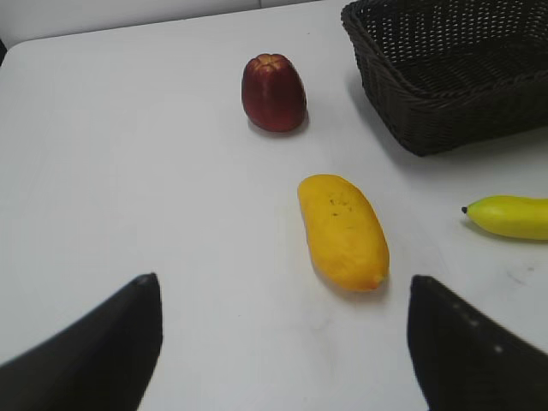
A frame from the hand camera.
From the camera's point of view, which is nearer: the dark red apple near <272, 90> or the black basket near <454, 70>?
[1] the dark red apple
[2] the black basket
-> 1
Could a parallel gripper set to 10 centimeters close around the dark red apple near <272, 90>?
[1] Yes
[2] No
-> 1
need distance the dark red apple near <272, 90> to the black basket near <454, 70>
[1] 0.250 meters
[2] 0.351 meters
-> 1
